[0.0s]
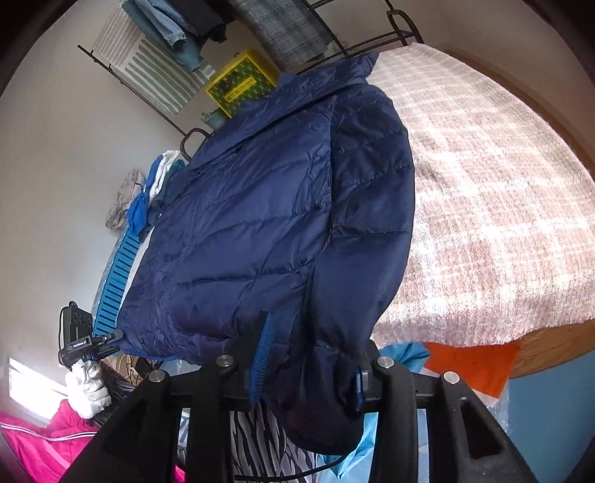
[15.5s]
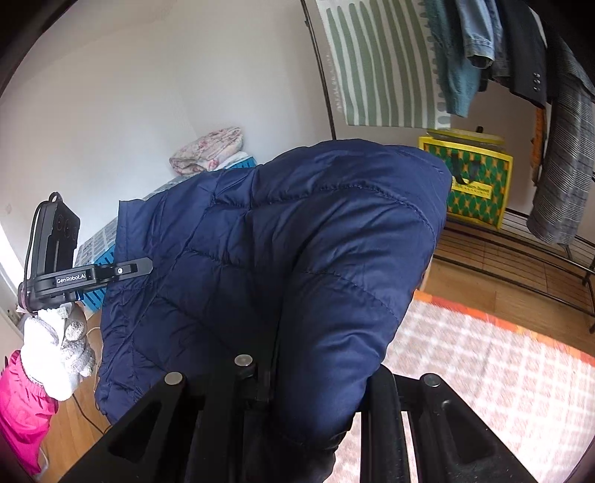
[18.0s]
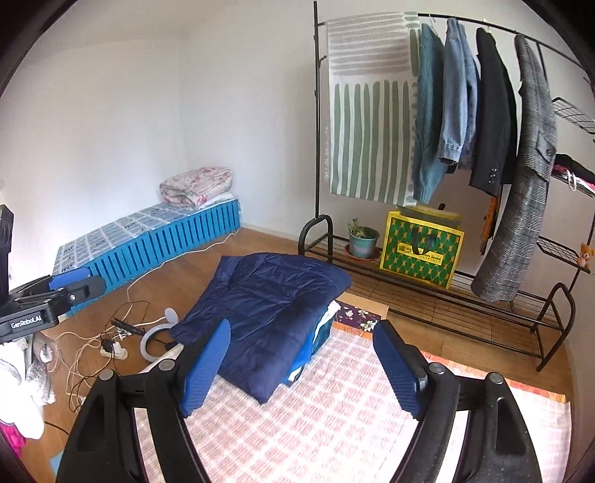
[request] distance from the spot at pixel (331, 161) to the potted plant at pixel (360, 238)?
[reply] 38.7 centimeters or so.
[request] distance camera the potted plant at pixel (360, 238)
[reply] About 107.5 centimeters.
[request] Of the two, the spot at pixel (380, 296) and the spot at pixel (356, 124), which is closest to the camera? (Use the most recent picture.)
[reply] That's the spot at pixel (356, 124).
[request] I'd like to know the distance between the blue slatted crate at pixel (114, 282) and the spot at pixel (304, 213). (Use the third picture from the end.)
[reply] Somewhere around 210.6 centimeters.
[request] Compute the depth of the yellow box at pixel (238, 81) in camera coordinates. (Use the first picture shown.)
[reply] Its depth is about 87.2 centimeters.
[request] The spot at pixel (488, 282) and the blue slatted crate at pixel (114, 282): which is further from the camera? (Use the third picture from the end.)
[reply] It would be the blue slatted crate at pixel (114, 282).
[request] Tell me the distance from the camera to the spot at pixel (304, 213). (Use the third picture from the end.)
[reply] Around 18.9 centimeters.
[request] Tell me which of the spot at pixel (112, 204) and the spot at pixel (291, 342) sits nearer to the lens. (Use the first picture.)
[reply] the spot at pixel (291, 342)
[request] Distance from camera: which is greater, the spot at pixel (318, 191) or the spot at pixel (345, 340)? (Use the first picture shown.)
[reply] The spot at pixel (318, 191), I'd say.
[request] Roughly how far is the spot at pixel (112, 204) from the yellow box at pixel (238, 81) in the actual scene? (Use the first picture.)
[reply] Best guess: 199.8 centimeters.
